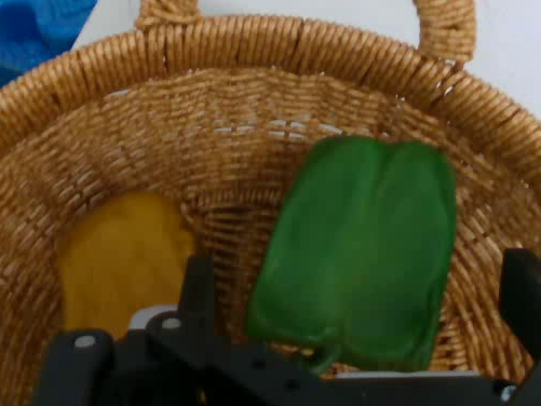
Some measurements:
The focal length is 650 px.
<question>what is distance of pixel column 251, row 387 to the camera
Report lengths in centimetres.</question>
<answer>It's 11.0 cm away.</answer>
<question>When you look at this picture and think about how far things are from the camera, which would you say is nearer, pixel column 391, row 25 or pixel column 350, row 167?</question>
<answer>Pixel column 350, row 167 is the nearer one.</answer>
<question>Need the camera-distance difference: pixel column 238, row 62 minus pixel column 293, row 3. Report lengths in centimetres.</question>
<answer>Just about -8.0 cm.</answer>
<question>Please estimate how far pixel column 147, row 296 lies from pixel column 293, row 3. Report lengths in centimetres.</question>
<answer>They're about 16.1 cm apart.</answer>
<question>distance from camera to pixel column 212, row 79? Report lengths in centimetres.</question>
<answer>The depth is 23.1 cm.</answer>
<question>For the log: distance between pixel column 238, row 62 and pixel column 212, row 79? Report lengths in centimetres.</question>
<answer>Straight line: 1.1 cm.</answer>
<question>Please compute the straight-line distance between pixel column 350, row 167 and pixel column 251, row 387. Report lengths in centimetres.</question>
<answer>Approximately 10.4 cm.</answer>
